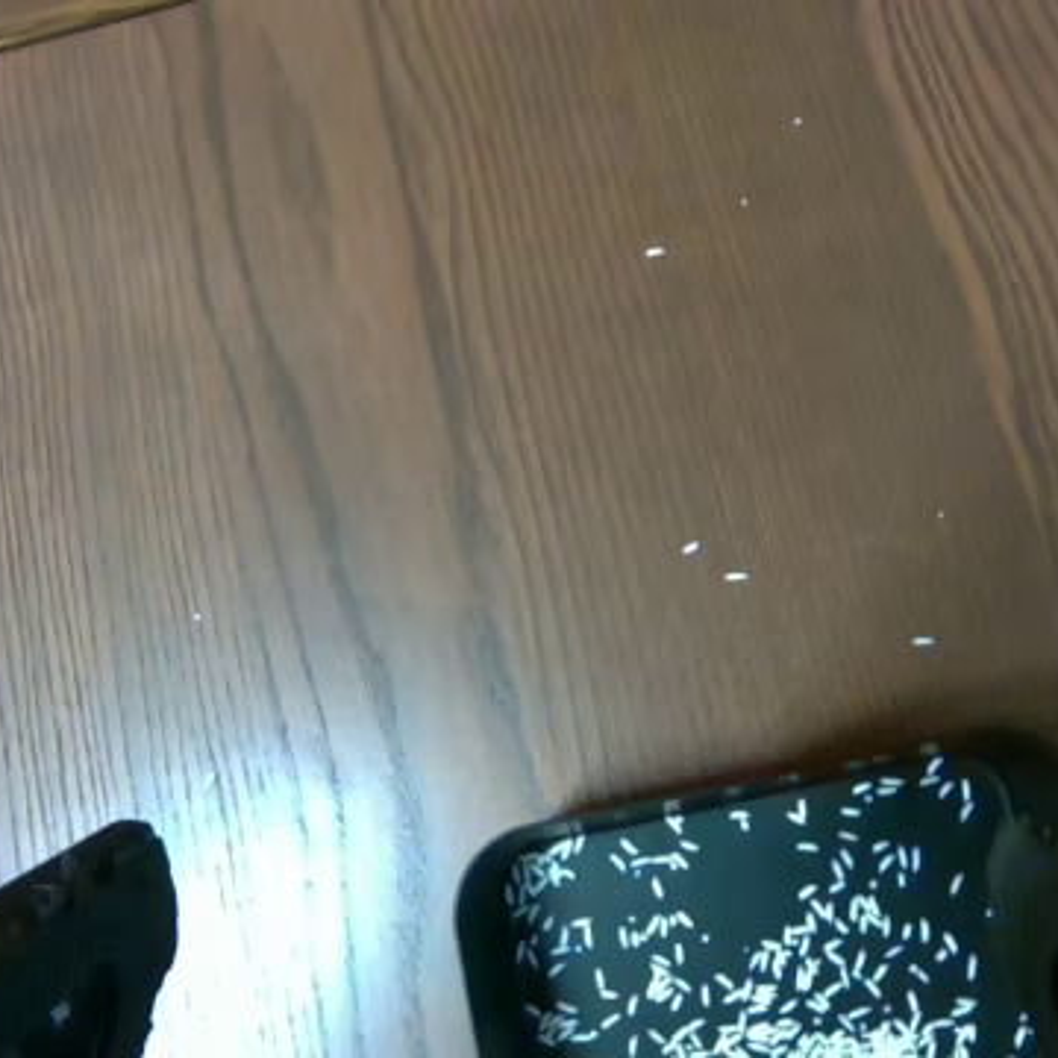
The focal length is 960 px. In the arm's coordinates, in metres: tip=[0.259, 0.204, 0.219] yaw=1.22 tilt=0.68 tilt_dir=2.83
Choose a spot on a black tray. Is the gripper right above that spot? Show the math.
Black tray: pixel (721, 871)
Where the gripper would land: (589, 780)
Gap right in the image ~ 0.044 m
Gap up in the image ~ -0.028 m
Image right, in the arm's axes = (cos(yaw), sin(yaw)) = (cos(1.22), sin(1.22)) = (0.344, 0.939)
Image up, in the arm's axes = (-sin(yaw), cos(yaw)) = (-0.939, 0.344)
Move = gap right * image right + gap up * image up = 0.044 * (0.344, 0.939) + (-0.028) * (-0.939, 0.344) = (0.041, 0.032) m
New position = tip + move = (0.259, 0.204) + (0.041, 0.032) = (0.300, 0.236) m
Length of the move = sqrt(0.041**2 + 0.032**2) = 0.052 m
Lined up (within 0.02 m)? 0.052 >= 0.02, so no
